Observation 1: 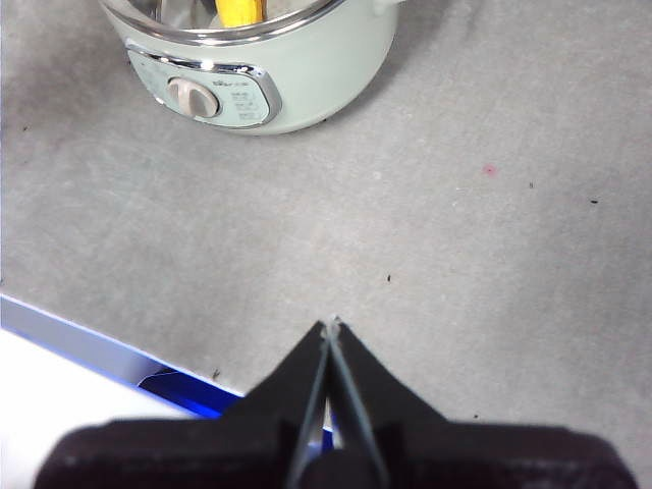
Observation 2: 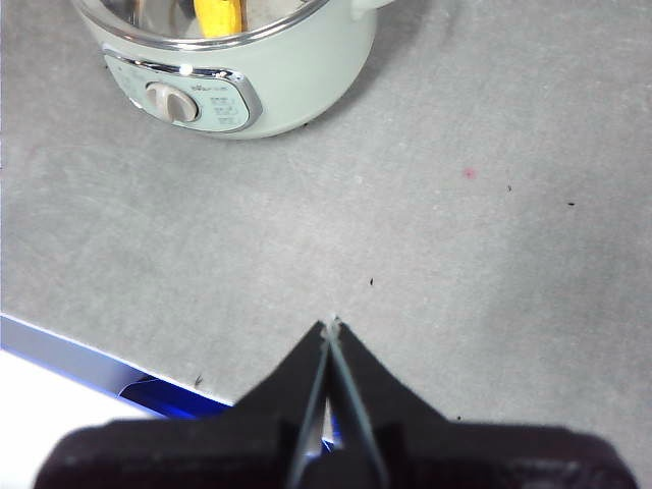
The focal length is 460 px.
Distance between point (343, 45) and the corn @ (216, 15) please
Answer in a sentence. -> As the crow flies, point (343, 45) to the corn @ (216, 15) is 12.3 centimeters.
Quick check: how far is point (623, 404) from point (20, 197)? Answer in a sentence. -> The estimated distance from point (20, 197) to point (623, 404) is 54.2 centimeters.
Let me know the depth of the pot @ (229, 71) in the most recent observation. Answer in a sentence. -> The distance from the camera to the pot @ (229, 71) in the most recent observation is 32.4 centimeters.
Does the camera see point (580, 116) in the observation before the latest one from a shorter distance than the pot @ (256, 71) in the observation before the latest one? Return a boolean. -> false
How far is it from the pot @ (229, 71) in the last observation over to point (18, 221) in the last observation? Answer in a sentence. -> The vector from the pot @ (229, 71) in the last observation to point (18, 221) in the last observation has a length of 25.3 centimeters.
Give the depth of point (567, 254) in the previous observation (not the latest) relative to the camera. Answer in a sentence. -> The distance between the lens and point (567, 254) in the previous observation (not the latest) is 38.3 centimeters.
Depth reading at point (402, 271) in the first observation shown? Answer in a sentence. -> The z-distance from the camera to point (402, 271) in the first observation shown is 39.0 centimeters.
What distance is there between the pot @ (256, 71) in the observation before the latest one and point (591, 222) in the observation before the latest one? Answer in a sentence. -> The estimated distance from point (591, 222) in the observation before the latest one to the pot @ (256, 71) in the observation before the latest one is 29.8 centimeters.
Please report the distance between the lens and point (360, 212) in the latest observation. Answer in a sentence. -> The camera depth at point (360, 212) in the latest observation is 40.9 centimeters.
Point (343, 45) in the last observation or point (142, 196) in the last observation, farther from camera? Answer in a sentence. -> Between point (343, 45) in the last observation and point (142, 196) in the last observation, the object deeper in the scene is point (142, 196) in the last observation.
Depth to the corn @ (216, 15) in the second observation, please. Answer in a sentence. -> In camera coordinates, the corn @ (216, 15) in the second observation has a depth of 40.1 centimeters.
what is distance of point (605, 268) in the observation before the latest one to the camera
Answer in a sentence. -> The camera is separated from point (605, 268) in the observation before the latest one by 37.8 centimeters.
